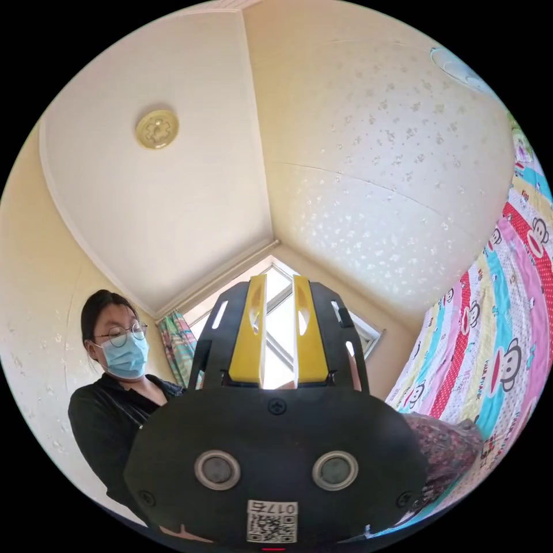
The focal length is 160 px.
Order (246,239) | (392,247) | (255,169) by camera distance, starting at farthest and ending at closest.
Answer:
1. (246,239)
2. (255,169)
3. (392,247)

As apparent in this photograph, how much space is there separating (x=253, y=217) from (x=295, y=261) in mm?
878

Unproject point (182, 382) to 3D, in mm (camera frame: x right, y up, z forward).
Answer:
(-983, -1079, 1355)

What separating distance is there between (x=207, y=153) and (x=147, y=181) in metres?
0.669

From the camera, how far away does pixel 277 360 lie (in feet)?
5.750

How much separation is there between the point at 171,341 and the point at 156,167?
76.38 inches

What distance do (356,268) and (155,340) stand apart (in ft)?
8.514

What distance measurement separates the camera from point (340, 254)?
179.5cm

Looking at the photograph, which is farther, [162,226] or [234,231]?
[234,231]

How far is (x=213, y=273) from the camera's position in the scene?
2.308m

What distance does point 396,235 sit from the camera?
1123mm

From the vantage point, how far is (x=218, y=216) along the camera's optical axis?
185.0 centimetres

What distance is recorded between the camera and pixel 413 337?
142.7 centimetres

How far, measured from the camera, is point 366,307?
179.1cm

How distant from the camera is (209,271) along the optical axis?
89.39 inches

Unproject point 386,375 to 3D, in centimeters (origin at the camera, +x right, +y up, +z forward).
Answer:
(115.4, -97.2, 125.3)

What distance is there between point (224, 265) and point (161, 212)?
3.910ft

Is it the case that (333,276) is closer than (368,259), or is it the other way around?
(368,259)

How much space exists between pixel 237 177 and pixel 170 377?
2378mm

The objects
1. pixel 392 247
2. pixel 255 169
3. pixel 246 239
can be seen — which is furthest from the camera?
pixel 246 239

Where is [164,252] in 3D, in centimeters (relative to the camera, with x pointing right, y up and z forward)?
(-132.5, 34.9, 165.9)

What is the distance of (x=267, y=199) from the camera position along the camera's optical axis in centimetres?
209.9

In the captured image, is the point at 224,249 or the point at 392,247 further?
the point at 224,249
